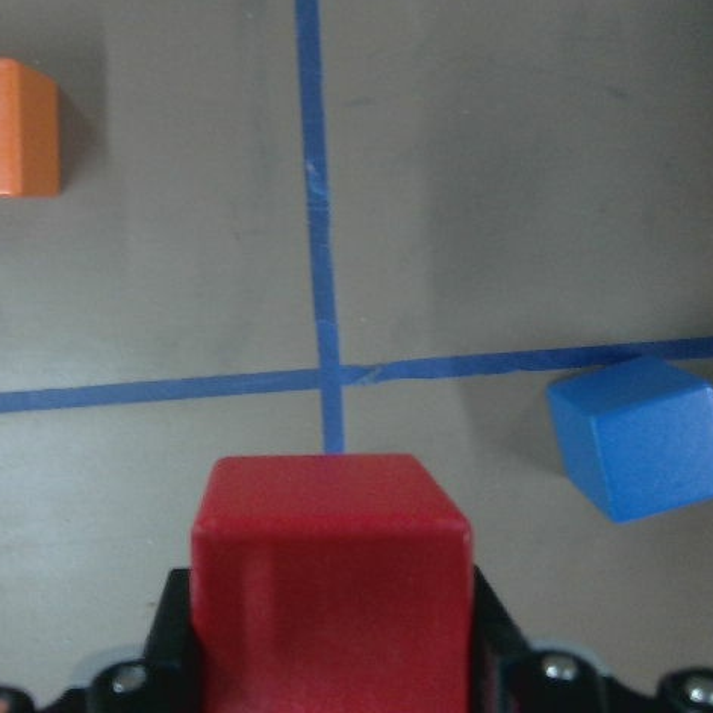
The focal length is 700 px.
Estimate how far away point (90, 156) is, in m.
0.305
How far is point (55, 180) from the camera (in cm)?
30.1
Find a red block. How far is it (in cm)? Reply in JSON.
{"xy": [332, 560], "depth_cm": 12.5}
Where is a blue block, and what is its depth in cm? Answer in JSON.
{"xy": [638, 421], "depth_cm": 27.7}
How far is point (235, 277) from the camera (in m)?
0.315
